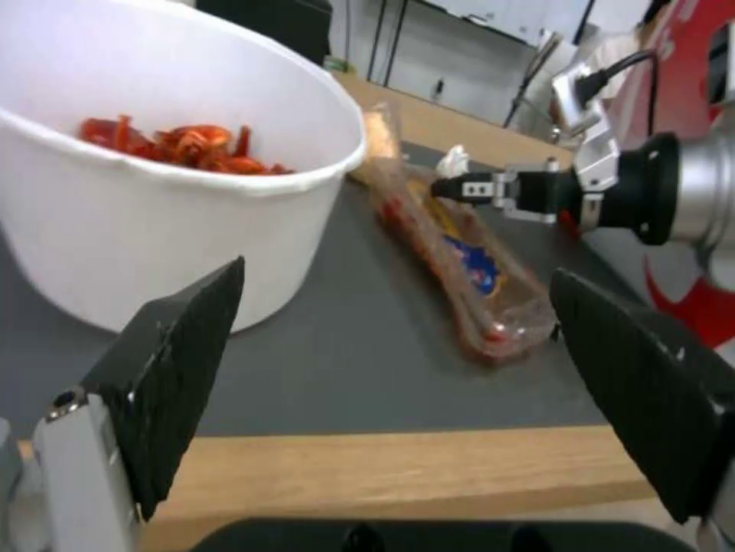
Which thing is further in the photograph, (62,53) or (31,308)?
(62,53)

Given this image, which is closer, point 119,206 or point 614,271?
point 119,206

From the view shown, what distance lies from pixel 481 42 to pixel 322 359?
332.3cm

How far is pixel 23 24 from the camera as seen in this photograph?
0.763 feet

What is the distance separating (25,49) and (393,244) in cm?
28.7

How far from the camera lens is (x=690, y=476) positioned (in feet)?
0.23

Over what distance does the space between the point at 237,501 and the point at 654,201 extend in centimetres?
31.1

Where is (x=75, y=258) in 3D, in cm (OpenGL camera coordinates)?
(-13.8, 0.7, -17.4)

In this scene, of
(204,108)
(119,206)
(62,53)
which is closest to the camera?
(119,206)

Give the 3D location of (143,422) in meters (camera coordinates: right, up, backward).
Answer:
(-0.043, -0.021, -0.072)

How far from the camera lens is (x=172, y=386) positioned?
81mm

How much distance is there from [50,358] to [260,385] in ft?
0.34

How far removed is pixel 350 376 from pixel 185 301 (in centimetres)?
15.8

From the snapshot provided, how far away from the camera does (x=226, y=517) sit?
0.17m

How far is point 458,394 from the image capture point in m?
0.26

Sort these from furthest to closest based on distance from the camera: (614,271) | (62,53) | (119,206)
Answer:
(614,271) → (62,53) → (119,206)

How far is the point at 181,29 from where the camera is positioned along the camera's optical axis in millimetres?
301

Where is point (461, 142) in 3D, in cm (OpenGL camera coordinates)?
(17.4, 18.9, -68.6)

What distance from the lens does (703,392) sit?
0.07m

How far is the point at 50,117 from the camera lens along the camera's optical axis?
258mm

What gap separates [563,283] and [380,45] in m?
3.07

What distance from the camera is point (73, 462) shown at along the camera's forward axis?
6.1cm

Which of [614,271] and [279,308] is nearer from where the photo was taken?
[279,308]
